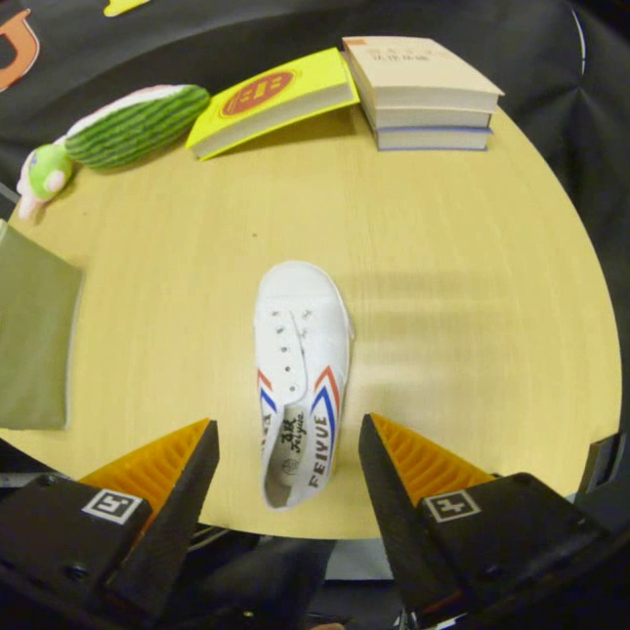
> will need to grip the white shoe, how wide is it
73 mm
> Determine whether the green plush toy or the wooden counter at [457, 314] is closer to the camera.
the wooden counter
